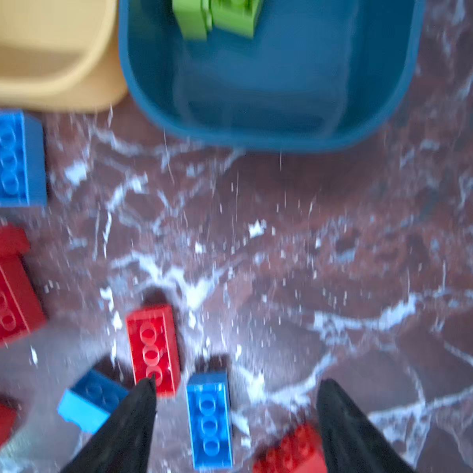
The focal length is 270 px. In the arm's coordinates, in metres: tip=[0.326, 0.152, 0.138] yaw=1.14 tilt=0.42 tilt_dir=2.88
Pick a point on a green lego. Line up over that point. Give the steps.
Green lego: pixel (194, 30)
Going straight down, the gripper lands at: (241, 292)
Error right in the image ≈ -0.035 m
Error up in the image ≈ 0.190 m
Image right, in the arm's axes = (cos(yaw), sin(yaw)) = (cos(1.14), sin(1.14)) = (0.418, 0.909)
Image up, in the arm's axes = (-sin(yaw), cos(yaw)) = (-0.909, 0.418)
Move = error right × image right + error up × image up = -0.035 × (0.418, 0.909) + 0.190 × (-0.909, 0.418) = (-0.187, 0.048) m
New position = tip + move = (0.326, 0.152) + (-0.187, 0.048) = (0.139, 0.200) m
Distance to move = √((-0.187)² + 0.048²) = 0.193 m
Lined up to begin with (within 0.02 m)? 0.193 ≥ 0.02, so no
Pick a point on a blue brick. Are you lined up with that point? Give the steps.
Blue brick: pixel (15, 160)
Going straight down, the gripper lands at: (241, 292)
Error right in the image ≈ -0.173 m
Error up in the image ≈ 0.100 m
Image right, in the arm's axes = (cos(yaw), sin(yaw)) = (cos(1.14), sin(1.14)) = (0.418, 0.909)
Image up, in the arm's axes = (-sin(yaw), cos(yaw)) = (-0.909, 0.418)
Move = error right × image right + error up × image up = -0.173 × (0.418, 0.909) + 0.100 × (-0.909, 0.418) = (-0.163, -0.115) m
New position = tip + move = (0.326, 0.152) + (-0.163, -0.115) = (0.163, 0.037) m
Distance to move = √((-0.163)² + (-0.115)²) = 0.199 m
Lined up (within 0.02 m)? 0.199 ≥ 0.02, so no
